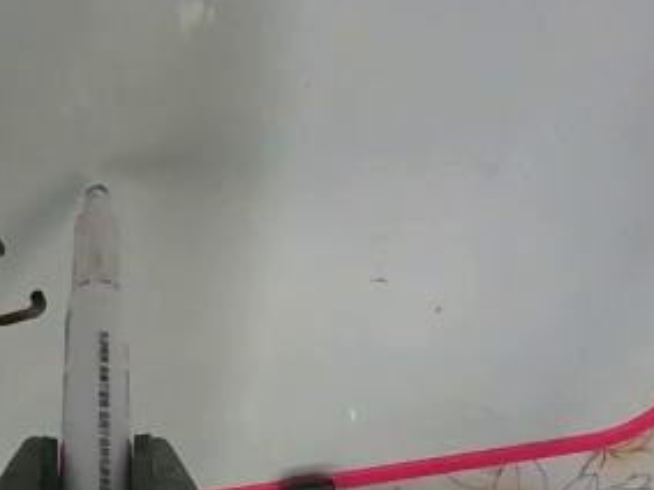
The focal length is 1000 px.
The distance between the lens and the spot at x=49, y=19 is 171 millimeters.
In this image, the depth of the spot at x=3, y=375 is roughly 216 millimeters.
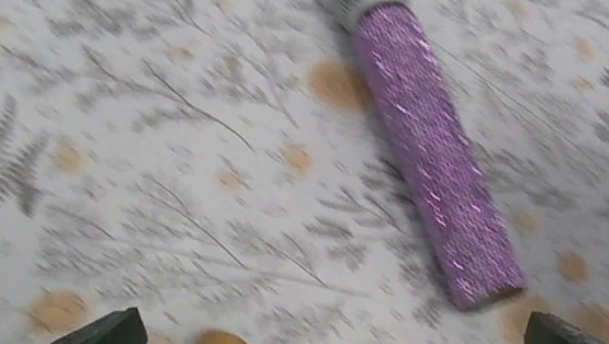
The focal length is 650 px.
The distance between the lens and the spot at x=529, y=153 is 411 millimeters.
In this image, the depth of the spot at x=151, y=27 is roughly 390 millimeters.
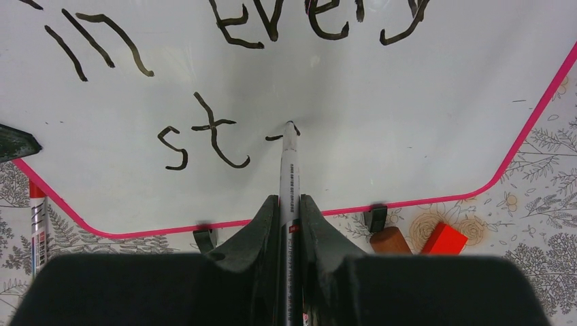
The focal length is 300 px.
The distance between the lens and the spot at x=229, y=137 is 192 millimeters.
In this image, the depth of the spot at x=16, y=37 is roughly 139 millimeters.
